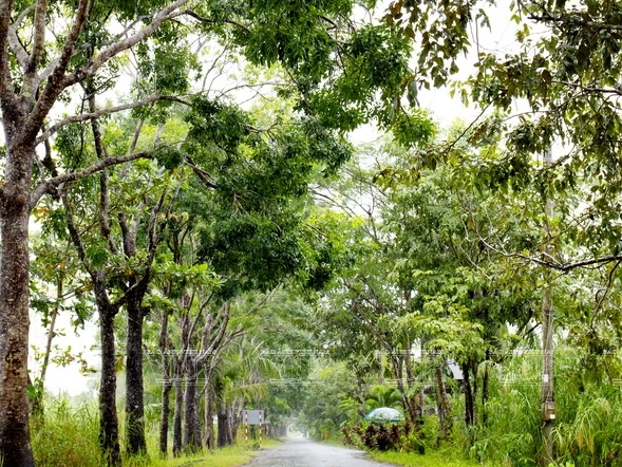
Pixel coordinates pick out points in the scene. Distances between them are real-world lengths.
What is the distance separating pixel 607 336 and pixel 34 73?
888 centimetres

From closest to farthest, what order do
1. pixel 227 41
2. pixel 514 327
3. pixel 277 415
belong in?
pixel 227 41, pixel 514 327, pixel 277 415

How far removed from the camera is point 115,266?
12.9 meters

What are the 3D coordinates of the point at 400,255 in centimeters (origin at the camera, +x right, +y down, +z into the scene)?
(278, 67, 2106)

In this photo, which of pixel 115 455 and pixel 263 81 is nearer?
pixel 115 455

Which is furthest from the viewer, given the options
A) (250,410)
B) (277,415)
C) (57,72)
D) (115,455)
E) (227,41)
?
(277,415)

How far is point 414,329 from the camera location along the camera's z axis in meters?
19.3

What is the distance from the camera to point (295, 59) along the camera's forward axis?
26.1 feet

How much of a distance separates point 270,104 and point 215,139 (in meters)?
7.43

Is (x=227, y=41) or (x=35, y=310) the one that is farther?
(x=227, y=41)

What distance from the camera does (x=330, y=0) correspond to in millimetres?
7509

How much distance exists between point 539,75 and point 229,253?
10.3 m

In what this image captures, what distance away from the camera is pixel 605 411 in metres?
12.7

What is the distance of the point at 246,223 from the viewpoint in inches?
503

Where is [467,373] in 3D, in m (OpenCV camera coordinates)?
(4.24, 3.81, 18.68)

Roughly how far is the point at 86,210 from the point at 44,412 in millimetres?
5101

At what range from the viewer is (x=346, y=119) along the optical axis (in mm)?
9758

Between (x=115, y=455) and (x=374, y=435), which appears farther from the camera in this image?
(x=374, y=435)

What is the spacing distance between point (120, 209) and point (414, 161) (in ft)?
26.7

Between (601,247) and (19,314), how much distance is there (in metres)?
8.17

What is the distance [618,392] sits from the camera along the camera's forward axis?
13233 millimetres

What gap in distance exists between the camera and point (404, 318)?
17.8 m

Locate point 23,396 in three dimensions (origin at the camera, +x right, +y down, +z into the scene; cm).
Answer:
(-368, 209, 846)
